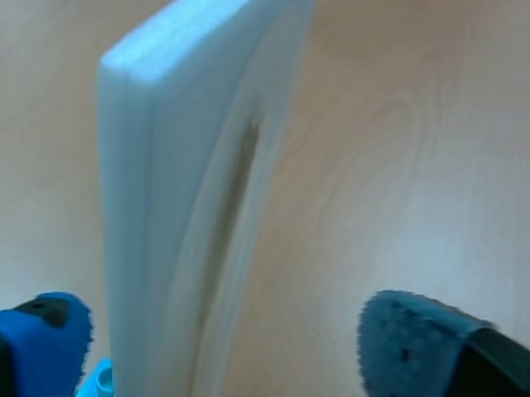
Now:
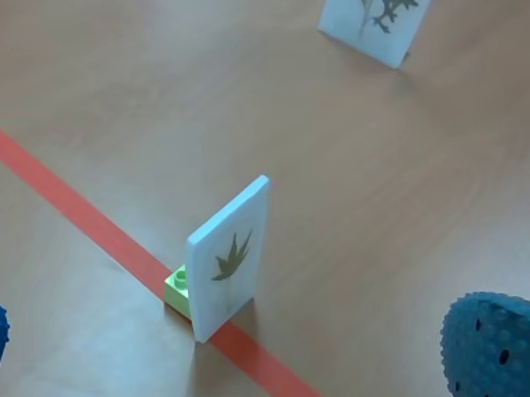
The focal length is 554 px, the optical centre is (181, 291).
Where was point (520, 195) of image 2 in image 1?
[474, 125]
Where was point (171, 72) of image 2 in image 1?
out of view
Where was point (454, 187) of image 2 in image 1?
[392, 128]
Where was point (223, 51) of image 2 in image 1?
out of view
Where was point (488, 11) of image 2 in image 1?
out of view
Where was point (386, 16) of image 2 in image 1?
out of view
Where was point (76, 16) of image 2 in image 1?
out of view
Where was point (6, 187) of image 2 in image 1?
out of view
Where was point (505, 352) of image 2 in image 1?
on the gripper
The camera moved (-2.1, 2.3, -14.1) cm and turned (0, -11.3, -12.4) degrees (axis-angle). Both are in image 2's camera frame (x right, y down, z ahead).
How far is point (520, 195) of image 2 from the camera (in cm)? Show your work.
Same point in image 1: (474, 125)
Lens distortion: small
With the camera's turn undone = (474, 125) rotated by (0, 11.3, 12.4) degrees = (667, 190)
Disparity in x = 667 − 520 = 147 px
Pixels from centre = 667 − 181 = 486 px
Depth = (focal length × move right − pixels from centre × move ahead) / disparity = (554 × (-2.1) − 486 × (-14.1)) / 147 = (-1163.4 − (-6852.6)) / 147 = 5689.2 / 147 = 38.7 cm
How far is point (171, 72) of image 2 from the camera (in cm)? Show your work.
Same point in image 1: out of view, so can't triangulate
Depth by eye ≈ 44.9 cm
